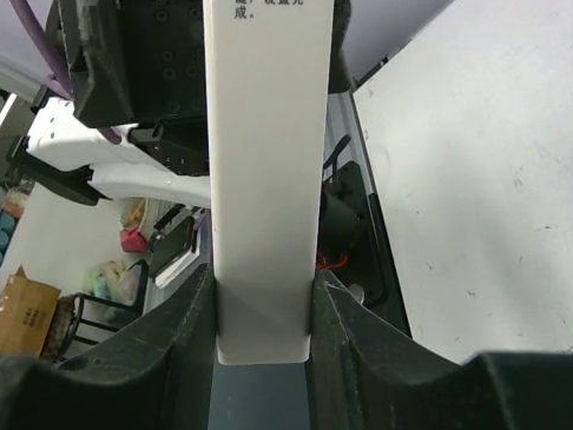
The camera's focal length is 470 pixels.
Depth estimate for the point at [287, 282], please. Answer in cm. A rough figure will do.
It's 14 centimetres away.
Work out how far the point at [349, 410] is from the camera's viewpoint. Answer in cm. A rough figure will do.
The point at [349, 410] sits about 8 centimetres away.
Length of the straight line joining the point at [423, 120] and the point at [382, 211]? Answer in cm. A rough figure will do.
About 11 centimetres apart.
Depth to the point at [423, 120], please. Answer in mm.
Roughly 529 millimetres.
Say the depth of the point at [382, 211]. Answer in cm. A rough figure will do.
It's roughly 52 centimetres from the lens.
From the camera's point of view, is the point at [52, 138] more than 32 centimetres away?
Yes.
